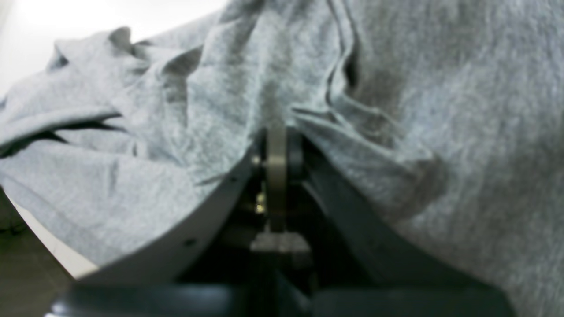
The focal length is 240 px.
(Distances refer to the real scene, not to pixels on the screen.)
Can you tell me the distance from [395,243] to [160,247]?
0.182 feet

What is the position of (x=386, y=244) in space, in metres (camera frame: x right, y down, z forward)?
(0.025, 0.020, 0.058)

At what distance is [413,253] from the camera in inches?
2.16

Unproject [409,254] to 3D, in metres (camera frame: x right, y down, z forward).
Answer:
(0.029, 0.022, 0.054)

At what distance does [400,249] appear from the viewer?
0.06 meters

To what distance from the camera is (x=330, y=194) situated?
0.08m

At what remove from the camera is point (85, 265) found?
18.5cm

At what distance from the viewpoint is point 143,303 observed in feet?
0.12

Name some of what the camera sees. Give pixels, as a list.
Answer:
- bunched t-shirt (176, 132)

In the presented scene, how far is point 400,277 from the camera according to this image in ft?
0.16

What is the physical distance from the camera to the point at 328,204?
7.2 centimetres

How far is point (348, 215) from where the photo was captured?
0.07m
